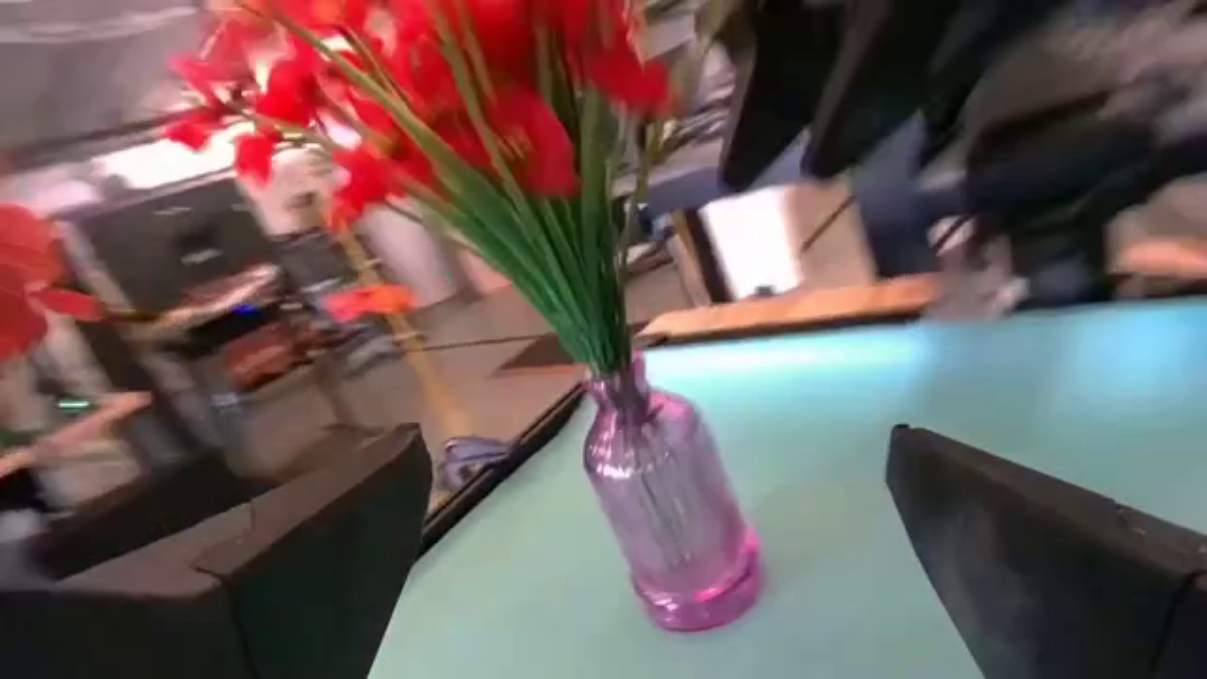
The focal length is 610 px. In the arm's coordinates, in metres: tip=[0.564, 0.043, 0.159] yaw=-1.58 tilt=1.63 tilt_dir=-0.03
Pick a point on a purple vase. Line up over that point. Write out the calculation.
Purple vase: at (672, 500)
Spot straight below the gripper: below the picture
Error right in the picture ≈ -0.015 m
Error up in the picture ≈ 0.148 m
Picture right, in the arm's axes = (cos(yaw), sin(yaw)) = (cos(-1.58), sin(-1.58)) = (-0.009, -1.000)
Picture up, in the arm's axes = (-sin(yaw), cos(yaw)) = (1.000, -0.009)
Move = error right × picture right + error up × picture up = -0.015 × (-0.009, -1.000) + 0.148 × (1.000, -0.009) = (0.148, 0.014) m
New position = tip + move = (0.564, 0.043) + (0.148, 0.014) = (0.712, 0.057) m
Distance to move = √(0.148² + 0.014²) = 0.149 m
Lined up already (within 0.02 m)? 0.149 ≥ 0.02, so no
